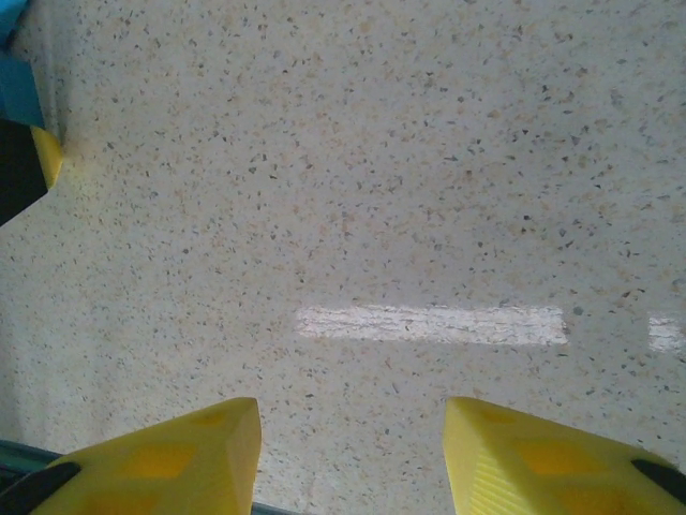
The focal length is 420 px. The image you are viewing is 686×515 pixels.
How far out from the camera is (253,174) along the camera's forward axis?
210mm

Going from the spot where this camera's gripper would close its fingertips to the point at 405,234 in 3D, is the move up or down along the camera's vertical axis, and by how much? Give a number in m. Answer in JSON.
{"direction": "up", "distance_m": 0.047}

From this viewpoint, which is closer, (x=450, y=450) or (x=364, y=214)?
(x=450, y=450)

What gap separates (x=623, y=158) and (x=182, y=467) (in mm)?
164

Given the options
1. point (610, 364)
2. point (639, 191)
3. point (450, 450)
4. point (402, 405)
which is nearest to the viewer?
point (450, 450)

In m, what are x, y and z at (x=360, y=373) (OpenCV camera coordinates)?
(0.009, 0.060, 0.224)

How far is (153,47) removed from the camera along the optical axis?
0.683 feet

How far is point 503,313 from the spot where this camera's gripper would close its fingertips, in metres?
0.11

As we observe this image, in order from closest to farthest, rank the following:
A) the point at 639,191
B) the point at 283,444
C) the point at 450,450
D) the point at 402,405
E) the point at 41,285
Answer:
the point at 450,450 < the point at 639,191 < the point at 402,405 < the point at 283,444 < the point at 41,285

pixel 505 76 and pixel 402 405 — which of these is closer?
pixel 505 76

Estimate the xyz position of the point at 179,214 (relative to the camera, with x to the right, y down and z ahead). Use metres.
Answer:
(-0.094, -0.027, 0.237)

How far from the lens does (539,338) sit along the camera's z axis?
0.18 m

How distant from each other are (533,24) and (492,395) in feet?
0.51

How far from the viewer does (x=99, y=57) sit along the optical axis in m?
0.22

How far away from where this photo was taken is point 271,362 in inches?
9.71

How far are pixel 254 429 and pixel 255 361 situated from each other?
0.17 meters

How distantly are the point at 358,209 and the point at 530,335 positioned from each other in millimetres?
94

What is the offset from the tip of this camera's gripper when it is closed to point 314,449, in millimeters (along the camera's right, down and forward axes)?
(-20, 80, 164)

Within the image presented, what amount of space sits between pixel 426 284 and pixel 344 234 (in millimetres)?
45

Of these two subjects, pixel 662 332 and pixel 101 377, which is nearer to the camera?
pixel 662 332

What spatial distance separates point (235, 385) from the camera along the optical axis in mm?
266

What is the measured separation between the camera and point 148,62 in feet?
0.70

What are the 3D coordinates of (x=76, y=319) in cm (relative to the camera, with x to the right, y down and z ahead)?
(-20.0, 4.3, 31.1)

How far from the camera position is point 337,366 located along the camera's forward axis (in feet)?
0.75

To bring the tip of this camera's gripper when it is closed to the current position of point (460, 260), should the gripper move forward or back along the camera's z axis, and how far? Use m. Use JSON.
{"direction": "forward", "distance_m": 0.090}

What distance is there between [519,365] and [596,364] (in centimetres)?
3.0

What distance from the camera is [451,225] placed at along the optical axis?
0.18 meters
